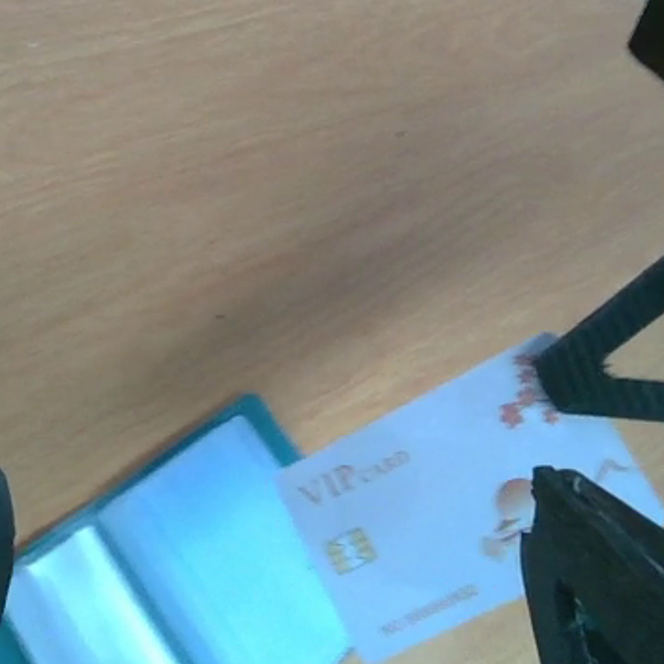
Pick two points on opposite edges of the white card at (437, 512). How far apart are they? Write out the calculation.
Real span ≈ 8.3 cm
Edges: (319, 573), (611, 424)
Span in pixels = sqrt((611 - 319)^2 + (573 - 424)^2) = 328 px
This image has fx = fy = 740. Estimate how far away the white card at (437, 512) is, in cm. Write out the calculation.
Depth = focal length * real span / span in pixels = 740 * 8.3 / 328 = 18.7 cm
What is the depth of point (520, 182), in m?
0.455
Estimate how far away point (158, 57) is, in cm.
39.7
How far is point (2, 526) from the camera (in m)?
0.095
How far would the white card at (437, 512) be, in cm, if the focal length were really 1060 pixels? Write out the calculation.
Depth = focal length * real span / span in pixels = 1060 * 8.3 / 328 = 26.8 cm
